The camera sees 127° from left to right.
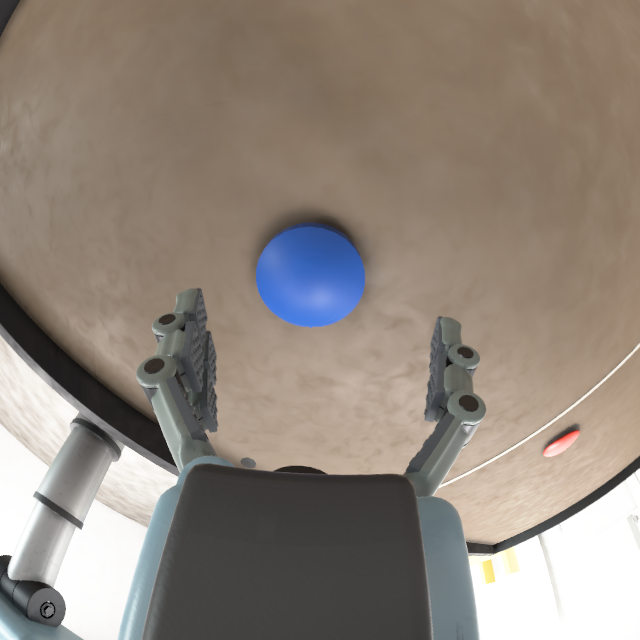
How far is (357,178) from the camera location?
201 millimetres

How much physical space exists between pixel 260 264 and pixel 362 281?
8.3cm

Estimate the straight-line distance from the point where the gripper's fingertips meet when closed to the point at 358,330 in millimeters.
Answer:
133

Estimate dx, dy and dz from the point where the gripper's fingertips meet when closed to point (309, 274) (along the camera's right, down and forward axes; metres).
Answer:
(-0.008, -0.037, 0.062)

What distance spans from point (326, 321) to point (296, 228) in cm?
8.1

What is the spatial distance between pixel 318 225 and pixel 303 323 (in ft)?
0.27

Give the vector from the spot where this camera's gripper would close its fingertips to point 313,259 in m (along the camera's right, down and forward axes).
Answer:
(-0.005, -0.048, 0.059)

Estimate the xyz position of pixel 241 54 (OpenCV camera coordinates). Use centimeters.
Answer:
(-6.0, -20.2, 14.7)

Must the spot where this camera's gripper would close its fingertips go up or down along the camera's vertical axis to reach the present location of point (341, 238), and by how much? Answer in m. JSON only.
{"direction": "up", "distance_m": 0.066}

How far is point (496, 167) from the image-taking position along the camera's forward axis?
18.5 centimetres

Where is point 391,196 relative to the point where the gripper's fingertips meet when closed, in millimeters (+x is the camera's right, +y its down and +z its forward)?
(56, -101, 61)

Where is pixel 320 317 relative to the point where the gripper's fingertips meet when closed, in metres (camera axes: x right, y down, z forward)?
(0.000, -0.006, 0.085)

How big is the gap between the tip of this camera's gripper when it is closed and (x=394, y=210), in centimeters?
12.8

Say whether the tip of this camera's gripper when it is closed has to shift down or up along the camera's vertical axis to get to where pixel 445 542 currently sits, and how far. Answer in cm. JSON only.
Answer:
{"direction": "down", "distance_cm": 3.8}

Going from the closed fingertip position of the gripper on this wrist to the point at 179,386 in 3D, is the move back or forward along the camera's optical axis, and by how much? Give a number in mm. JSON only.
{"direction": "back", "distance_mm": 67}

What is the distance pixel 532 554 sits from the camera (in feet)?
6.79

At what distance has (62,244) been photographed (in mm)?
228

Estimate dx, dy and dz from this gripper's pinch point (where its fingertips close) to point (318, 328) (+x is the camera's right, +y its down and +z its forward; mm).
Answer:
(-2, 4, 128)

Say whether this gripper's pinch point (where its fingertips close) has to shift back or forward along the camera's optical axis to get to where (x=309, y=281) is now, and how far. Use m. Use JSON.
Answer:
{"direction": "forward", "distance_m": 0.063}

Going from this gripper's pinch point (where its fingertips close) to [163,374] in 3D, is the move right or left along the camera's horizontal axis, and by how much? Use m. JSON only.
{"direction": "left", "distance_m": 0.050}
